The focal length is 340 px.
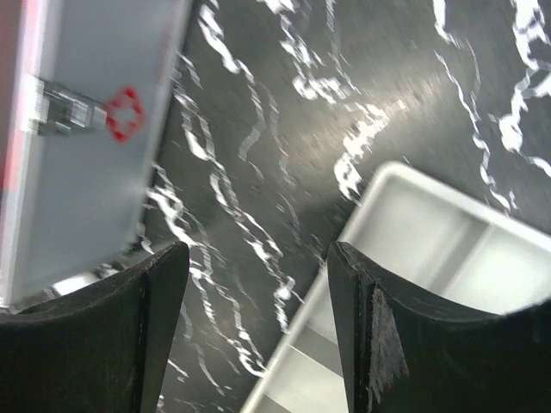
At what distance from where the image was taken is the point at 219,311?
0.297 meters

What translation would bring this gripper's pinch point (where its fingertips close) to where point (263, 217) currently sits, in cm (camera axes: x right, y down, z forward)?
(-0.2, -1.1, 12.2)

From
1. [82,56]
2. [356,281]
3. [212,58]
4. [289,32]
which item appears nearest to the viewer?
[356,281]

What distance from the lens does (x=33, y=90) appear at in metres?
0.170

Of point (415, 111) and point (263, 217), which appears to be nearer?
point (415, 111)

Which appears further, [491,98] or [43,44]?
[491,98]

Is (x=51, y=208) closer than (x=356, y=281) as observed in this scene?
No

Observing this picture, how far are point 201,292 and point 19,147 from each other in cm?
17.6

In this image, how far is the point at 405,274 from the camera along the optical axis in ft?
0.802

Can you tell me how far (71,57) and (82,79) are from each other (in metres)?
0.014

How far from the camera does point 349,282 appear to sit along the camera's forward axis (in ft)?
0.356

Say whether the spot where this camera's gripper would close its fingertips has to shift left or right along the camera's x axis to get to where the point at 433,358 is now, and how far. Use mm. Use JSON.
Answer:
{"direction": "right", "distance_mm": 35}

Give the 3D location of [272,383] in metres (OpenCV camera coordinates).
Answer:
(-0.003, 0.150, 0.291)

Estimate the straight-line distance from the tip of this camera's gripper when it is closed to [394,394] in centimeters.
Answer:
8.5

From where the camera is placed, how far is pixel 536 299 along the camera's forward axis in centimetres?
22.2

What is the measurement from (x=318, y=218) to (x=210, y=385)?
0.624ft

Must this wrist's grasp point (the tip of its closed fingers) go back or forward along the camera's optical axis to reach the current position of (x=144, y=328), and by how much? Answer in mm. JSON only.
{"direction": "back", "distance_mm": 56}

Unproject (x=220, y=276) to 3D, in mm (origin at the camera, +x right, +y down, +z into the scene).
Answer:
(-48, 58, 291)

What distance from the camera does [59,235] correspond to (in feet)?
0.733

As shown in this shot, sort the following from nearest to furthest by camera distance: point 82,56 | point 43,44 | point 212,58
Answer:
point 43,44 → point 82,56 → point 212,58

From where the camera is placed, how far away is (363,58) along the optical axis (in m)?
0.232

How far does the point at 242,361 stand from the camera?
298mm

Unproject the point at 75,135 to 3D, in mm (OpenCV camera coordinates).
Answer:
(-122, -45, 205)

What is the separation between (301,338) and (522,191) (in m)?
0.183

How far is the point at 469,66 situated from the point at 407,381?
0.709 feet

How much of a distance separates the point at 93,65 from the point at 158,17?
0.067m

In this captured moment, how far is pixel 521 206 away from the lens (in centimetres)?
21.8
